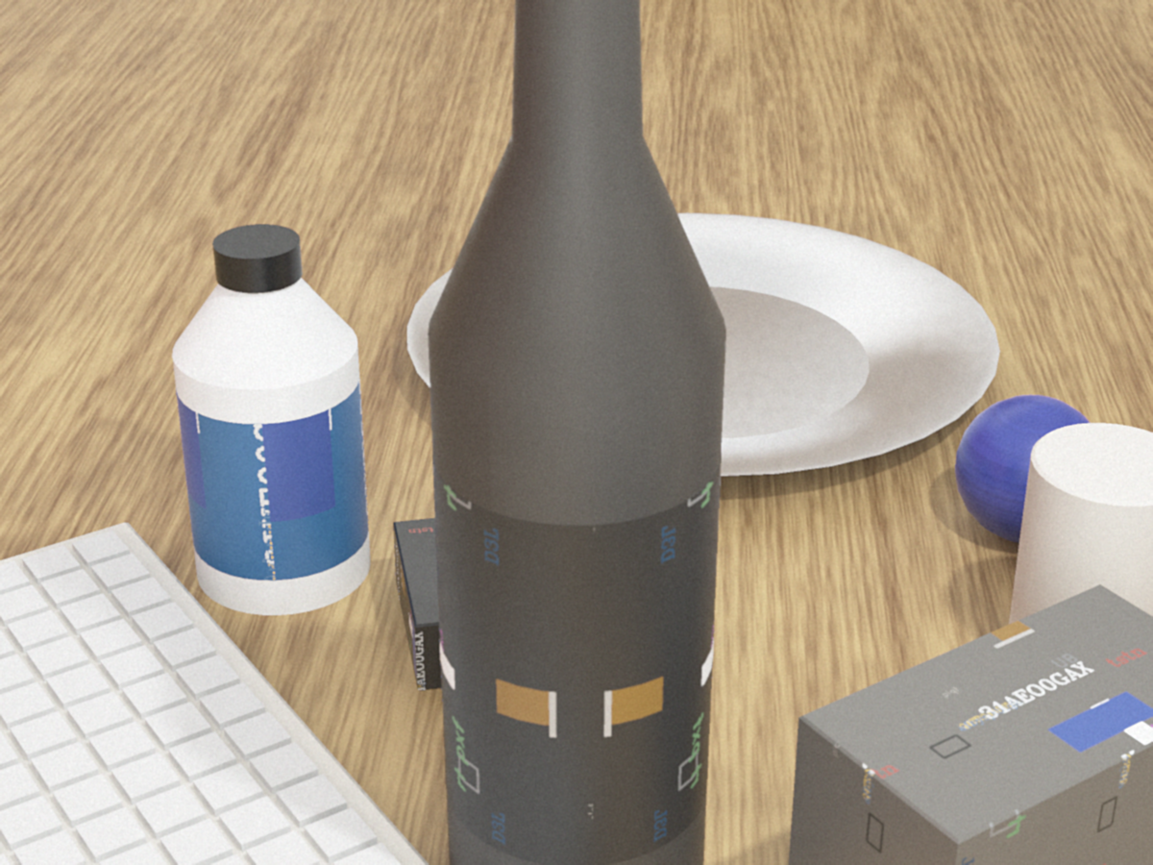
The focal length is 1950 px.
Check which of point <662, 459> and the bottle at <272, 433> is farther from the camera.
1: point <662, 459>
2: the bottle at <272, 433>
2

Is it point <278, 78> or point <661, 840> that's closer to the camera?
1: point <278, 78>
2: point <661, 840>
2

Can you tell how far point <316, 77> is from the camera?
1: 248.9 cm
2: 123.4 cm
2

